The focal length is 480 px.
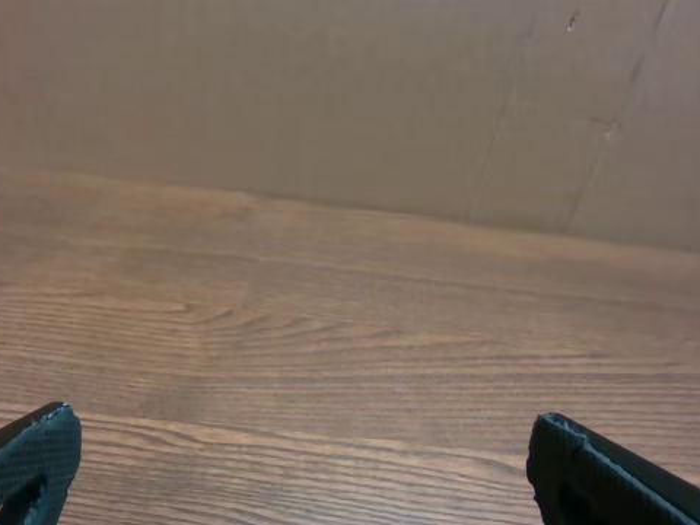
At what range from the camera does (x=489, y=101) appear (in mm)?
583

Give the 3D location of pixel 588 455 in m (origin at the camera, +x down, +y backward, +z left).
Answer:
(0.032, -0.080, -0.039)

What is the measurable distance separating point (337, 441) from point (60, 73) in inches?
20.36

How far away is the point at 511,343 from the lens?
1.397ft

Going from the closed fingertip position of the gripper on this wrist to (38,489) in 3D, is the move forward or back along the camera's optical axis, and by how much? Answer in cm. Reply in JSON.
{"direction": "back", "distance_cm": 1.7}

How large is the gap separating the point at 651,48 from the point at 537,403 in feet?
1.49

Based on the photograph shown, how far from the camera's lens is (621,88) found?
0.59 meters

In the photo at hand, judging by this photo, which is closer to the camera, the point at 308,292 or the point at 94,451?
the point at 94,451

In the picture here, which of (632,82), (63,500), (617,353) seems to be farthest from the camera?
(632,82)

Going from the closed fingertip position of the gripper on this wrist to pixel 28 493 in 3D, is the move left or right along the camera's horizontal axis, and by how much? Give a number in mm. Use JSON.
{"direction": "left", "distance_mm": 46}

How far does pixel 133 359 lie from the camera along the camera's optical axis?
12.71 inches

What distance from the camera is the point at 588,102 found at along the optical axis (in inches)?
23.44

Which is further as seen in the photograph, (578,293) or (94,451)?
(578,293)

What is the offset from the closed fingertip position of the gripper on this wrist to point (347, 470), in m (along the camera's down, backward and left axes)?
(0.090, -0.187, -0.008)

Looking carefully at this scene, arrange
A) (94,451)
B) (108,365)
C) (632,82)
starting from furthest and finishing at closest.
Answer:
(632,82) → (108,365) → (94,451)

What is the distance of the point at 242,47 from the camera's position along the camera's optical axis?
0.53m

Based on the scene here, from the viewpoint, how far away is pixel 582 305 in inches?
20.06

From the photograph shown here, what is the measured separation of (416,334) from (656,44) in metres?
0.46

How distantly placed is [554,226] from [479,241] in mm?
146

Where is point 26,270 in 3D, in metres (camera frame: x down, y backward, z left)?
(0.007, -0.384, 0.279)

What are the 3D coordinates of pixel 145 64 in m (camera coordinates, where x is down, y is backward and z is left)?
(-0.227, -0.524, 0.236)

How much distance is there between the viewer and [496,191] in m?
0.64

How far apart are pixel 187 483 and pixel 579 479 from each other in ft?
0.75

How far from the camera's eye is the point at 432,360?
0.39 meters

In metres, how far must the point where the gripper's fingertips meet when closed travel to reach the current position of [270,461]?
0.20

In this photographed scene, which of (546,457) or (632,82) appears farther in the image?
(632,82)

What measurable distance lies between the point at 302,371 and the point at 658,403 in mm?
283
